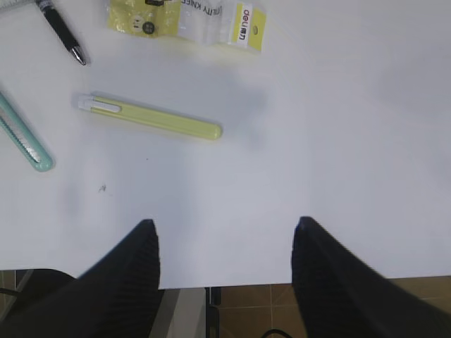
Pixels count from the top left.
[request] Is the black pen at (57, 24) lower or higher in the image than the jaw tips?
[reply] higher
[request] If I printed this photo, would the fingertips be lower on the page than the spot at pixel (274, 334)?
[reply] no
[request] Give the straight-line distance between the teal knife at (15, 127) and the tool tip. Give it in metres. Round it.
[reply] 0.27 metres
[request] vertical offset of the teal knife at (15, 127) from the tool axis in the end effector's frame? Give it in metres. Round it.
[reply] down 0.03 metres
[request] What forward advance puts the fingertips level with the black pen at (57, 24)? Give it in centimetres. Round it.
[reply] 23 centimetres
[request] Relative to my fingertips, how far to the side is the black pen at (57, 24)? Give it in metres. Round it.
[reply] left 0.14 metres
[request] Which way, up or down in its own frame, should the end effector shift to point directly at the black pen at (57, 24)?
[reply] up
